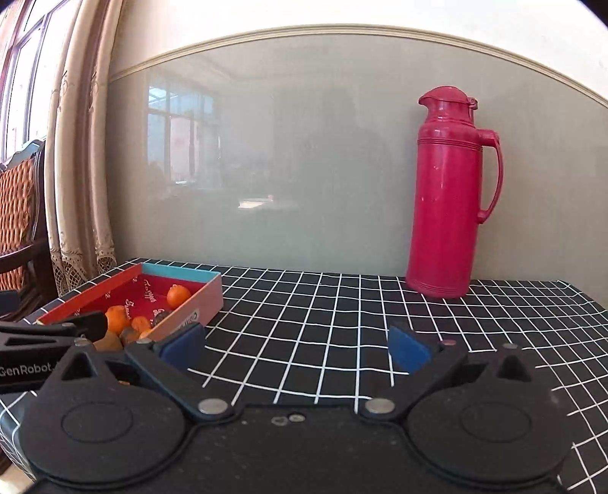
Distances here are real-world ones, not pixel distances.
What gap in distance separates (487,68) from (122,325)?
31.37 inches

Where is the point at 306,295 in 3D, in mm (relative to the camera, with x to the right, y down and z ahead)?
(14, 61, 466)

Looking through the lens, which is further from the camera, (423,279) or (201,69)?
(201,69)

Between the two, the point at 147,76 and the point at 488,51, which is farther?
the point at 147,76

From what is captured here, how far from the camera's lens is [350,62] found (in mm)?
466

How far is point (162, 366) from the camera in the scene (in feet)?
0.232

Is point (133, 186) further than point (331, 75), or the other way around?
point (133, 186)

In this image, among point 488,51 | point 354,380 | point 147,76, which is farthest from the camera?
point 147,76

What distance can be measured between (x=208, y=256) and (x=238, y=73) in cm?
42.9

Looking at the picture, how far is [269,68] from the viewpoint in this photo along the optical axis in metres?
0.499

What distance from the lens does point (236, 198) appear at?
0.595 m

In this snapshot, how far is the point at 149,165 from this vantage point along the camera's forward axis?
61.3 cm

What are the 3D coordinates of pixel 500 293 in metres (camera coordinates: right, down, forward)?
(0.394, 0.068, 0.446)

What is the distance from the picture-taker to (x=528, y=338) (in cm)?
29.8

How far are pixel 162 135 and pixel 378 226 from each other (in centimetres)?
54.6

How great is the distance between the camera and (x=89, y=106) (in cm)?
50.2

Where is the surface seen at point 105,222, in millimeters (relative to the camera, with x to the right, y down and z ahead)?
(-504, -95, 611)

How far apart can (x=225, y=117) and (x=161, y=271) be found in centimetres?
35.8

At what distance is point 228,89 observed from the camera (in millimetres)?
528

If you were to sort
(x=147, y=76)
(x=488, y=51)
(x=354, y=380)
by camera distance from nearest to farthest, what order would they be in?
(x=354, y=380) < (x=488, y=51) < (x=147, y=76)

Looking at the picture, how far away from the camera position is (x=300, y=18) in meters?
0.451

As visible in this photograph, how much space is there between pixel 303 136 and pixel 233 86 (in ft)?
0.654

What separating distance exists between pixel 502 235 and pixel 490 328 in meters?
0.273
